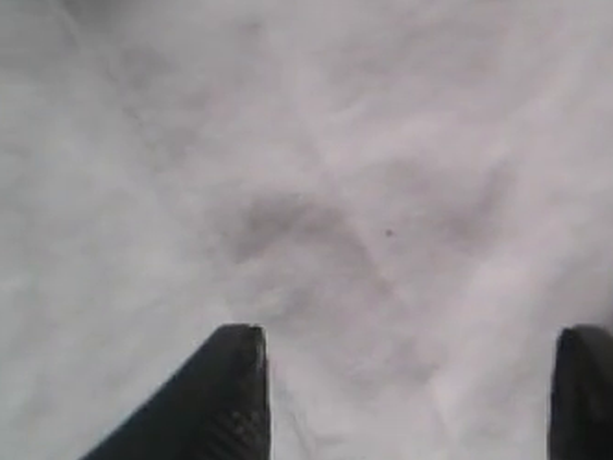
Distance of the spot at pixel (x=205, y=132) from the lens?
14.8 cm.
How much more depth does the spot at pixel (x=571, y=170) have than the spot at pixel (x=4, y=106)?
4.8 cm.
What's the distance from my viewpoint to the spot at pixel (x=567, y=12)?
16.3 cm.
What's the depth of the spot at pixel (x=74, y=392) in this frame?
16.2 cm.
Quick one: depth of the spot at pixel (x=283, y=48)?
14.6 cm.
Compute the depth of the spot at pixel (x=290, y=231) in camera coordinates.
16.3 cm.
